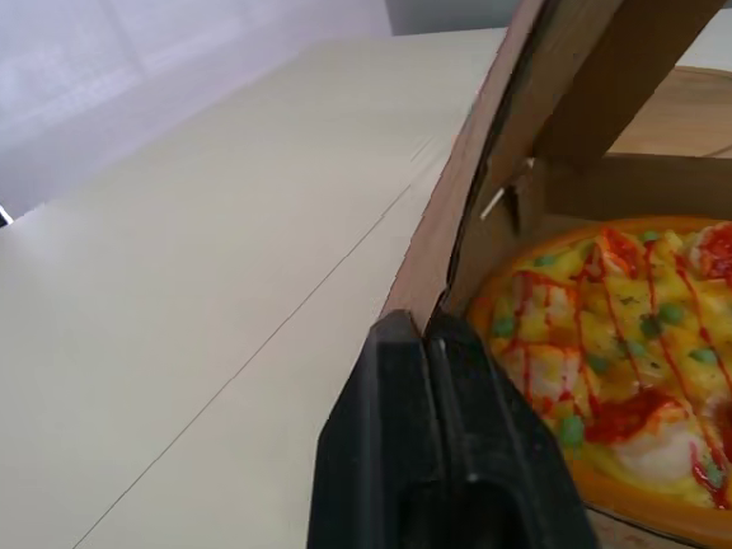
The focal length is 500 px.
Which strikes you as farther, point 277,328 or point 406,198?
point 406,198

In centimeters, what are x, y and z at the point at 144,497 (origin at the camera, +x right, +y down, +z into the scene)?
(-10.1, 10.1, 22.4)

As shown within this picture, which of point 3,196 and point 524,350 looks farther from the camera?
point 3,196

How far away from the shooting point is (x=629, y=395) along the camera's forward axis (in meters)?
0.178

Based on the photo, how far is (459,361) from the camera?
0.072 m

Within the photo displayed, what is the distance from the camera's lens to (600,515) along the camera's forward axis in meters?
0.155

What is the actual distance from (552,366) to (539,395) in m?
0.014

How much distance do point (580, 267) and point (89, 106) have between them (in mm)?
794

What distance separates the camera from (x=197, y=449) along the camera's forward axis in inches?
9.37

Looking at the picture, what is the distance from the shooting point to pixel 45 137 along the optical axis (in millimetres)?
728

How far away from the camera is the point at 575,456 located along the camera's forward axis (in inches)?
6.65

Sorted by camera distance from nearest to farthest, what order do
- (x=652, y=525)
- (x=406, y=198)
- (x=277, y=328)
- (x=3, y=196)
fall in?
1. (x=652, y=525)
2. (x=277, y=328)
3. (x=406, y=198)
4. (x=3, y=196)

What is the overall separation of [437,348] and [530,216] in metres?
0.225

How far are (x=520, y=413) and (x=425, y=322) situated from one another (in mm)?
23

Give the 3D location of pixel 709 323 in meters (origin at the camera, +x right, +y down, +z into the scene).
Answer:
(0.136, 0.019, 0.193)

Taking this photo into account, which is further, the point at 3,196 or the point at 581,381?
the point at 3,196

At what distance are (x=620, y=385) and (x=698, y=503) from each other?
0.151 feet

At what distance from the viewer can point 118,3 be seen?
0.768m

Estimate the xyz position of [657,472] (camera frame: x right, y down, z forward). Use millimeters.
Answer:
(93, 63, 155)

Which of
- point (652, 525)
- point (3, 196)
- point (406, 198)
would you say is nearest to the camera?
point (652, 525)

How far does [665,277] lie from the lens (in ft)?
0.705

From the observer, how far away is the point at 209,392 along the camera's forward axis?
0.874 feet

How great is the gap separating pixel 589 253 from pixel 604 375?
0.233ft
